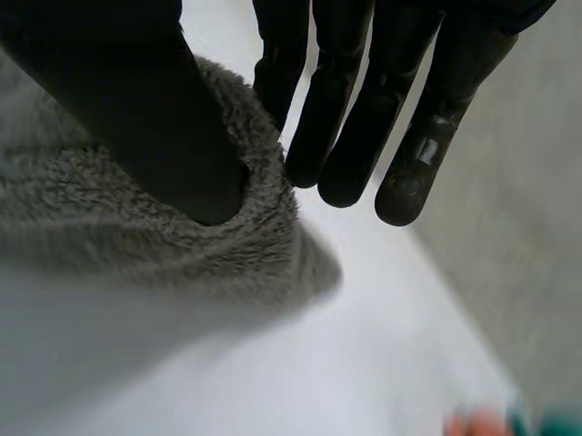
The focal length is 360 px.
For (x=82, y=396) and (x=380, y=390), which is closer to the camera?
(x=82, y=396)

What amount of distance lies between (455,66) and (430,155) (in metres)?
0.025

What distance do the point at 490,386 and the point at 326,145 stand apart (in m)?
0.457

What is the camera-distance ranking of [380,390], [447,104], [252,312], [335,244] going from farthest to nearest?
[335,244]
[380,390]
[252,312]
[447,104]

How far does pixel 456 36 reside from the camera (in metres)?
0.093

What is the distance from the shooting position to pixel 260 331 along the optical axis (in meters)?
0.211

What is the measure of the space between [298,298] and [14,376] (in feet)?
0.549

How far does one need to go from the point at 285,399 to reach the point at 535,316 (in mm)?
536

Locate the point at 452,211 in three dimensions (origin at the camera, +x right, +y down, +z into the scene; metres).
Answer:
(0.275, -0.006, 0.596)

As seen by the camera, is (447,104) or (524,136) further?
(524,136)

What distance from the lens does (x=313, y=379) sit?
0.220 meters

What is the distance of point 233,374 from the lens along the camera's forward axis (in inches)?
7.14

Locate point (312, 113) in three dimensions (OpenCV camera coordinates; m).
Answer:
(0.009, -0.037, 0.132)

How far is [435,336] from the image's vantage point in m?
0.395

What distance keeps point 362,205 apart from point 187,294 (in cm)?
31.0

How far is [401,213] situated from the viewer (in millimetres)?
112

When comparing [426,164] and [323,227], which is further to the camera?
[323,227]

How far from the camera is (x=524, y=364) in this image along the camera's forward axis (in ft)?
1.889

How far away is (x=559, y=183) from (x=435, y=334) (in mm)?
316

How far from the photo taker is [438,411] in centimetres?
30.8

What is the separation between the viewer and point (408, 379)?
0.989 feet

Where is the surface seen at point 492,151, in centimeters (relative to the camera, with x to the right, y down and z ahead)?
(31.8, -9.9, 55.4)

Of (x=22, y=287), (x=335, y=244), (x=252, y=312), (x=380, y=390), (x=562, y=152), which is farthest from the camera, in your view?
(x=562, y=152)
